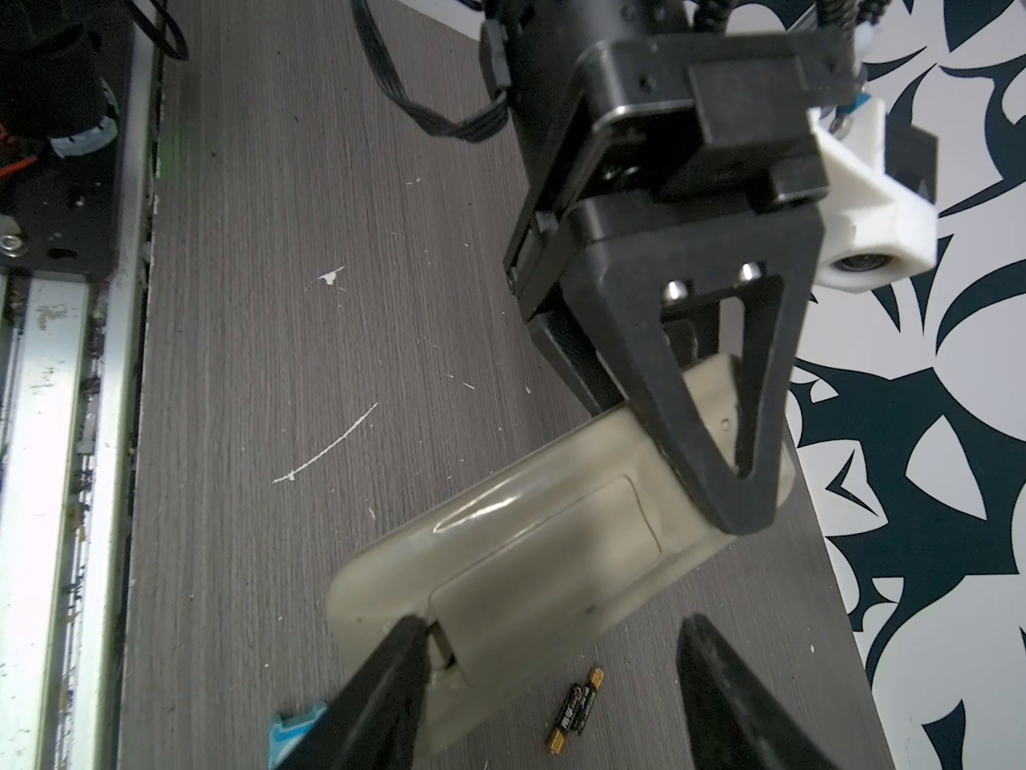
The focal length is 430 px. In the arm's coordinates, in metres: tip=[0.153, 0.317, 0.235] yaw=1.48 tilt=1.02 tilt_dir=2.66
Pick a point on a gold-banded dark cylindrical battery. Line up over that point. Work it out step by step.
Gold-banded dark cylindrical battery: pixel (598, 675)
Going straight down, the gripper lands at: (532, 635)
Error right in the image ~ 0.183 m
Error up in the image ~ -0.040 m
Image right, in the arm's axes = (cos(yaw), sin(yaw)) = (cos(1.48), sin(1.48)) = (0.091, 0.996)
Image up, in the arm's axes = (-sin(yaw), cos(yaw)) = (-0.996, 0.091)
Move = error right * image right + error up * image up = 0.183 * (0.091, 0.996) + (-0.040) * (-0.996, 0.091) = (0.056, 0.179) m
Target = tip + move = (0.153, 0.317) + (0.056, 0.179) = (0.209, 0.496) m
Length of the move = sqrt(0.056**2 + 0.179**2) = 0.188 m
Already lined up (within 0.02 m)? 0.188 >= 0.02, so no
